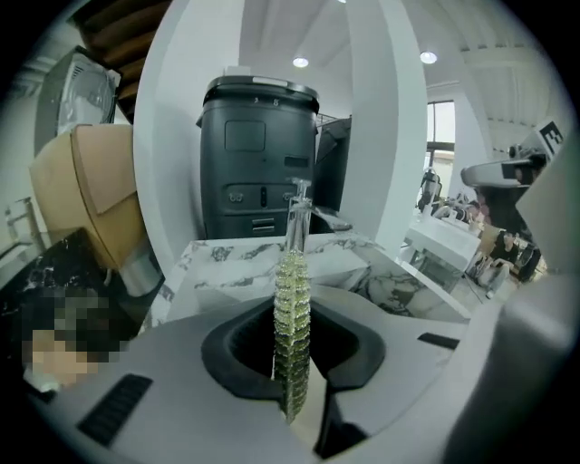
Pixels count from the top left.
Measured from the camera, is the surface at (174, 138) farther than the surface at (405, 194)?
Yep.
Do you think the surface at (272, 200) or the surface at (407, 282) is closer to the camera? Reply in plain English.
The surface at (407, 282), it seems.
Depth estimate for the surface at (188, 227), please. No need to be exact. Reply in plain English.
That's 27 inches.
Which of the surface at (227, 256) and the surface at (273, 163) is at the greater distance from the camera? Reply in plain English.
The surface at (273, 163) is the more distant one.
Find the real distance, not the image one, between the surface at (273, 163) and the surface at (227, 256). No need to be exact. Reply in plain English.
Around 17 inches, point to point.
